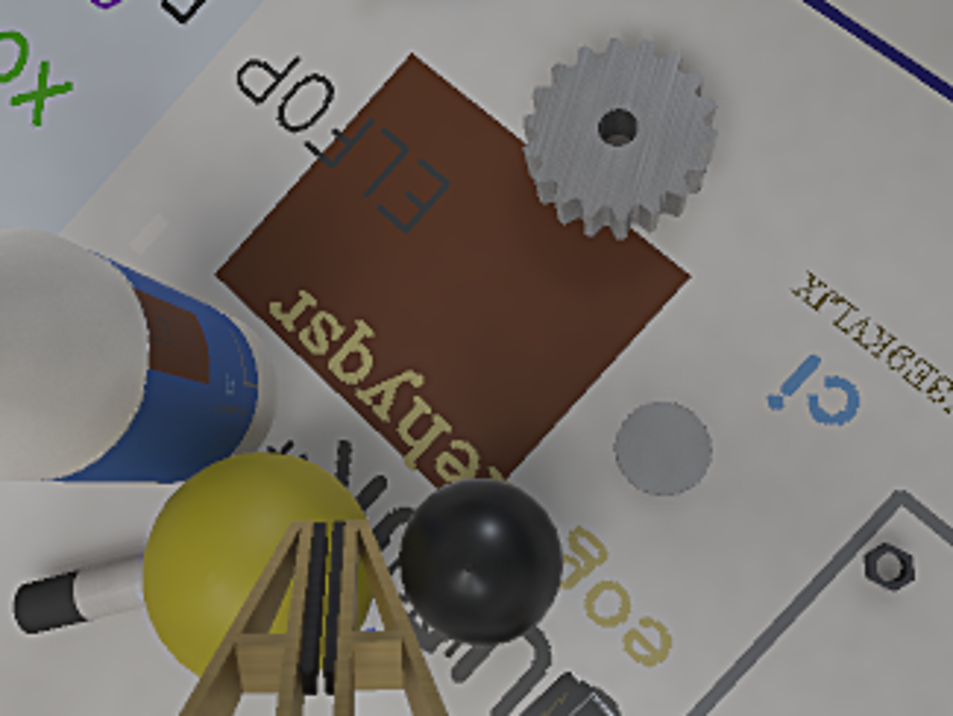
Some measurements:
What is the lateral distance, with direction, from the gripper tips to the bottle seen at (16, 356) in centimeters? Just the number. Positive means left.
5.5
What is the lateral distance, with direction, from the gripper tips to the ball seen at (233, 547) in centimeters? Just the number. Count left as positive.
2.4
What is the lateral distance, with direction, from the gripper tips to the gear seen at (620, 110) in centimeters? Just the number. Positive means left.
-7.0
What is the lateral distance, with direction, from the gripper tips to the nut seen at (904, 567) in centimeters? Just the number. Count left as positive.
-13.2
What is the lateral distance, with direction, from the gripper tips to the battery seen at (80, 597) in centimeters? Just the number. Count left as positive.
7.5
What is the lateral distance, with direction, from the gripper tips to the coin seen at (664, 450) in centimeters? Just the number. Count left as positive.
-8.0
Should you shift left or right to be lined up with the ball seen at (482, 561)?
right
